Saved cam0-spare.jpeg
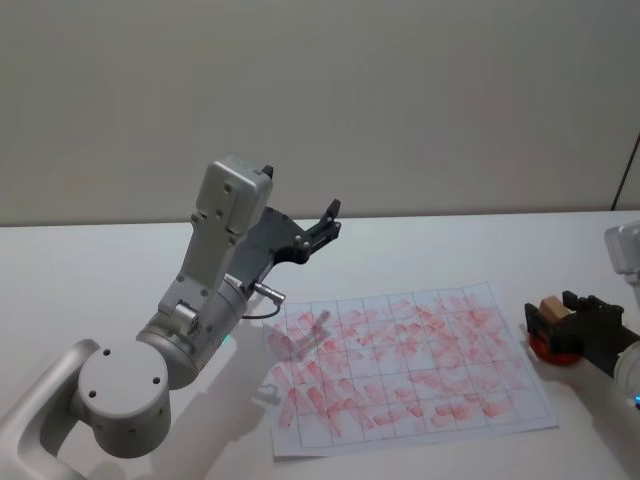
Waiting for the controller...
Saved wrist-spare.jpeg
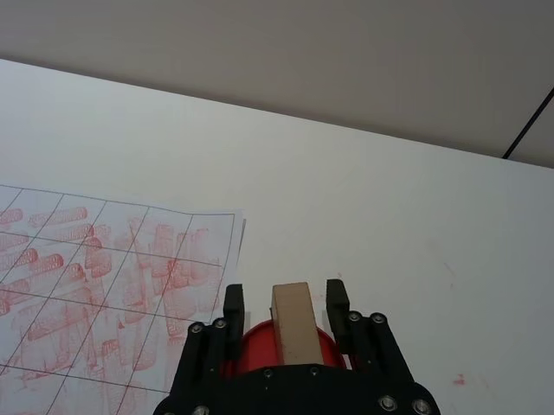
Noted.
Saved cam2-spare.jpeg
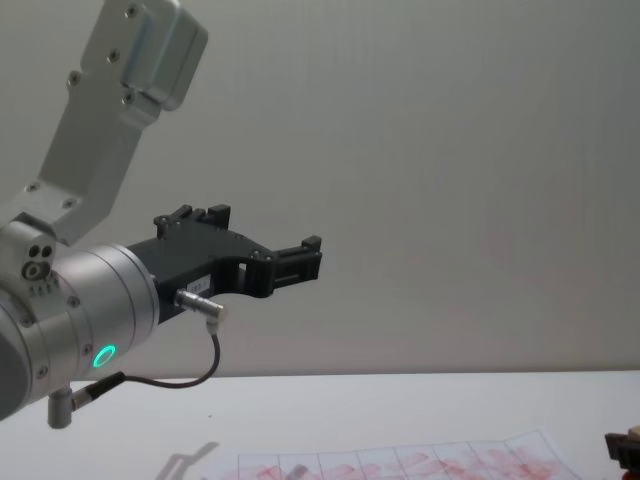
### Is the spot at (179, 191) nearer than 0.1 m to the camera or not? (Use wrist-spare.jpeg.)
No.

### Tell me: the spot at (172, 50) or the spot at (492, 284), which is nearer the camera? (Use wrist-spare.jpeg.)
spot at (492, 284)

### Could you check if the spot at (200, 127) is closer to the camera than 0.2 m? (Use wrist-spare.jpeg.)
No.

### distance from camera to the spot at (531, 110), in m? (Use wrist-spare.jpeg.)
0.274

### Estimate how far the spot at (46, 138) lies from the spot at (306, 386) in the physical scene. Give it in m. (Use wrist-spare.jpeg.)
0.298

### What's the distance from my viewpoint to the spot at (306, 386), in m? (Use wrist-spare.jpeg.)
0.102

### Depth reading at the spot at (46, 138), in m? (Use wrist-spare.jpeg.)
0.287

